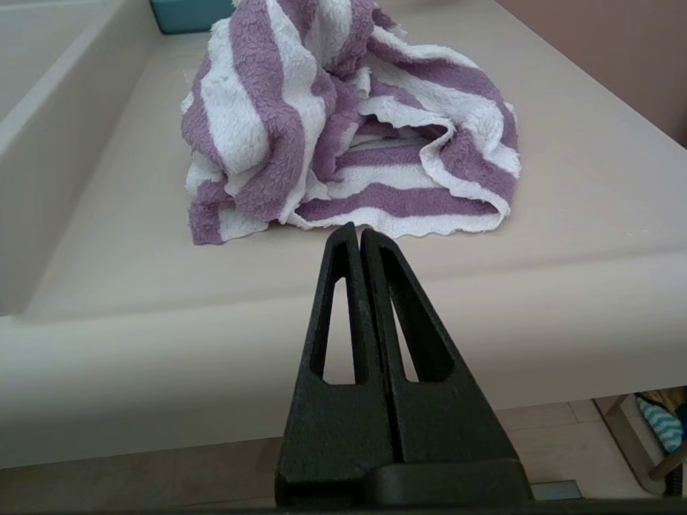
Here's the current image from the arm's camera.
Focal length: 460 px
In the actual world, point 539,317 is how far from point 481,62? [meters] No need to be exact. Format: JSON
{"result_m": 0.27}

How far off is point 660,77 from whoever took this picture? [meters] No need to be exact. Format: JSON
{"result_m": 0.65}

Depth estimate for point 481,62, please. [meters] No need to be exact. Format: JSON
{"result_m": 0.39}

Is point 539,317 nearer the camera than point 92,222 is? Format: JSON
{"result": true}

